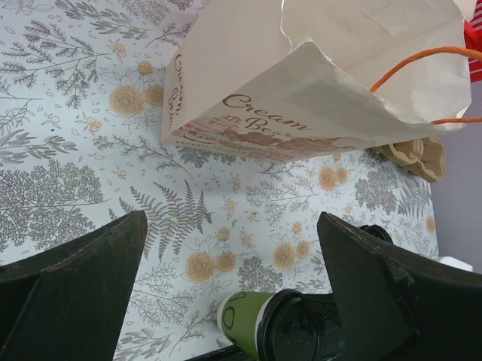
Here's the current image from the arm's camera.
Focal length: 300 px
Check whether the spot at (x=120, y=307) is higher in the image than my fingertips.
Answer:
No.
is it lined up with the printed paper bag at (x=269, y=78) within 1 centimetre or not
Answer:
no
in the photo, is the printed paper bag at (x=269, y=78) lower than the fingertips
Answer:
No.
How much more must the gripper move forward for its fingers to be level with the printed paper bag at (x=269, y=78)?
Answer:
About 4.1 inches, forward only.
